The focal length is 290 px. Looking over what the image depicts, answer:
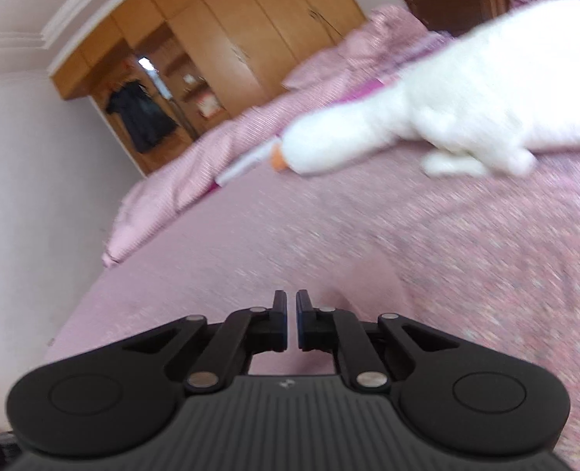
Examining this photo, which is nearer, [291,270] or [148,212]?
[291,270]

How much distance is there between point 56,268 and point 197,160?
1815mm

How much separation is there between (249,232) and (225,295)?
0.169 metres

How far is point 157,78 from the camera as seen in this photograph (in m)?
2.926

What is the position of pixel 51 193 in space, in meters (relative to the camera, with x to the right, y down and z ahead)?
(-2.240, -0.376, 2.010)

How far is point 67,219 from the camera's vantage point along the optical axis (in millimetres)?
2122

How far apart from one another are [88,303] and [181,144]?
111.20 inches

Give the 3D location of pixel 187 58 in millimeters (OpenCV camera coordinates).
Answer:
(-1182, -2031, 2722)

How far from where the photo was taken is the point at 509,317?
16.3cm

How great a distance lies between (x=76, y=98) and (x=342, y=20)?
3.412m

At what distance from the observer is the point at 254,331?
0.315 feet

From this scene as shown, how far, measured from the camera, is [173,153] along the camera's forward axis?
336.3cm

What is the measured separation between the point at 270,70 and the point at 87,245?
8.040ft

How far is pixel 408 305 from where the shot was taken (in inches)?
9.07

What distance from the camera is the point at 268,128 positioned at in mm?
1043

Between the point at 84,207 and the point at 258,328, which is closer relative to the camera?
the point at 258,328

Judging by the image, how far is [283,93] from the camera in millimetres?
2622

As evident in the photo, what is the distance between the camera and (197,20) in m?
2.179

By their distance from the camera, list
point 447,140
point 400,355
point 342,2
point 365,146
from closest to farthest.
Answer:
1. point 400,355
2. point 447,140
3. point 365,146
4. point 342,2

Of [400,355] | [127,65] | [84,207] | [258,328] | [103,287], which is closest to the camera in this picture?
[400,355]

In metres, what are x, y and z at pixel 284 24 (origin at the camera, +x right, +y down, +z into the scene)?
(-0.049, -2.043, 2.263)

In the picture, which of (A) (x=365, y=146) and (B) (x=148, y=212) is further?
(B) (x=148, y=212)

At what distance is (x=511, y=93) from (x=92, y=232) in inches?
121.42
